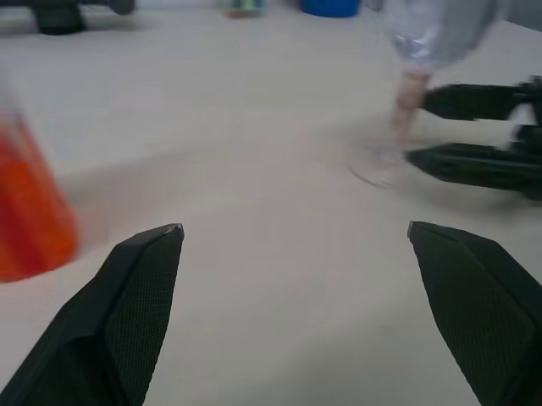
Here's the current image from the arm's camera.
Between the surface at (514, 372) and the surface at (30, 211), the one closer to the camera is the surface at (514, 372).
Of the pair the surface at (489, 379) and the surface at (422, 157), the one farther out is the surface at (422, 157).
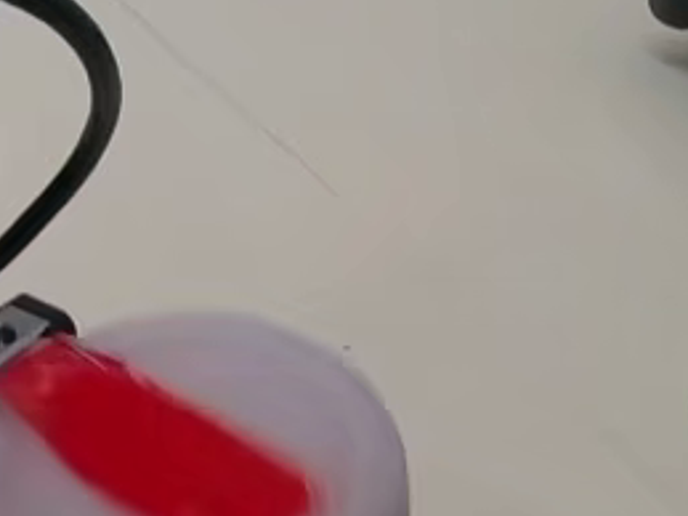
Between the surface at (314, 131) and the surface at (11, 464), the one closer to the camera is the surface at (11, 464).
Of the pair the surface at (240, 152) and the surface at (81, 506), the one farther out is the surface at (240, 152).
